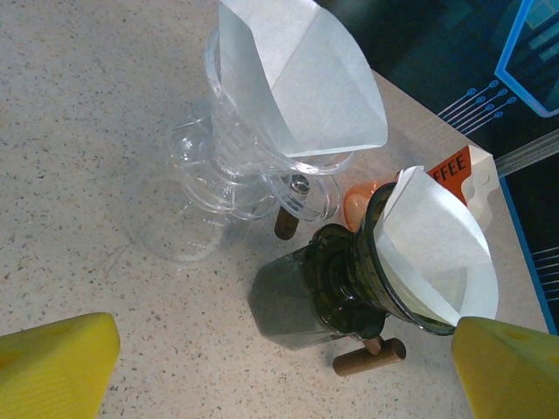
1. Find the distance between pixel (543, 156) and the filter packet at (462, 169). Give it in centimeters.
about 52.7 centimeters
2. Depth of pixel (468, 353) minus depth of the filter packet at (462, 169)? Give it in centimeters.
about -41.2 centimeters
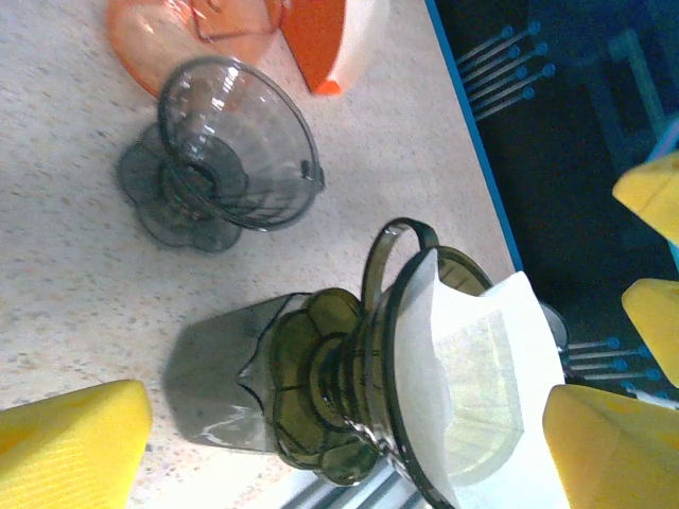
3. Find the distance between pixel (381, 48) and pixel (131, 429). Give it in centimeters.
about 56.6 centimeters
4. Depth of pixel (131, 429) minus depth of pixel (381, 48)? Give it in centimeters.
about -46.1 centimeters
